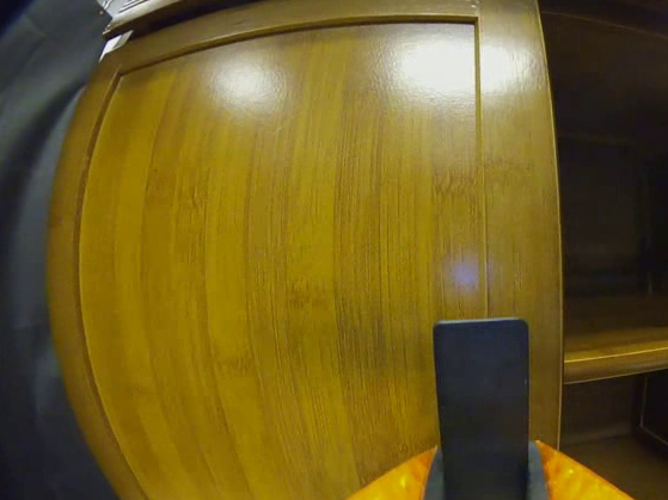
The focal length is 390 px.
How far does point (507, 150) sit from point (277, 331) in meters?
0.13

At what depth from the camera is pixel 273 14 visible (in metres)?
0.17

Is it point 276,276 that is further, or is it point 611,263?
point 611,263

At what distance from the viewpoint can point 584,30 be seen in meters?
0.16

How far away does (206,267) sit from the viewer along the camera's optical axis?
171mm

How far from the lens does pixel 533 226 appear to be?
13.7 centimetres

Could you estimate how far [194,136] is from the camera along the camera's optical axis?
17.5 cm

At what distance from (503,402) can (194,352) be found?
140 millimetres

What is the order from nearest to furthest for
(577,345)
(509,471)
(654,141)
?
(509,471) < (577,345) < (654,141)

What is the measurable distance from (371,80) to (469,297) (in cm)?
11.6

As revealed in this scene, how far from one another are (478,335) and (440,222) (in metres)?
0.06

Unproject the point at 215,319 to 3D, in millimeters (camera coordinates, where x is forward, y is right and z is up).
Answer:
(170, -57, -34)

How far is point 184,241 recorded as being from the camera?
0.571ft

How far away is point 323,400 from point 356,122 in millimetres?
136

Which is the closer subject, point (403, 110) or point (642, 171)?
point (403, 110)

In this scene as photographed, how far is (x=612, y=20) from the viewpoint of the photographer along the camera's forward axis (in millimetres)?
138

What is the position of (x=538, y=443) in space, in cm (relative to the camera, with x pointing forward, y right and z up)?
(11.6, 7.3, -8.8)

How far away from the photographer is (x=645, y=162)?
1.264 ft

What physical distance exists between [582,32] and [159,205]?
259mm

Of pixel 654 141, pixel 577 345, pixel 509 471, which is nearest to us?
pixel 509 471

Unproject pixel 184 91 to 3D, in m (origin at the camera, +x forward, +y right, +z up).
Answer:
(0.179, -0.088, 0.093)

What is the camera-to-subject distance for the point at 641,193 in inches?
15.49

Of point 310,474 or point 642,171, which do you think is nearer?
point 310,474
